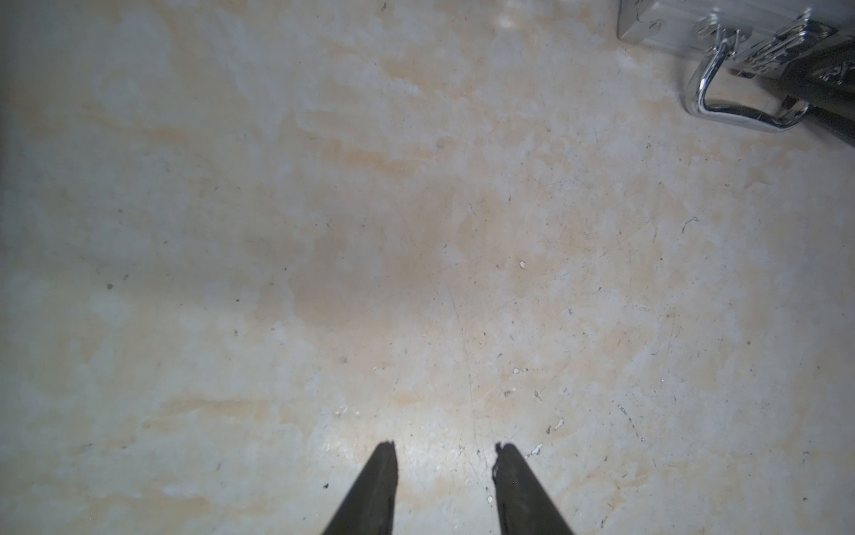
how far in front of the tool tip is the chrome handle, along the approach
6.6 in
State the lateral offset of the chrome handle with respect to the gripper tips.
right 8.0 in
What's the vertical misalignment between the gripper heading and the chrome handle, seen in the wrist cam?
up 3.5 in
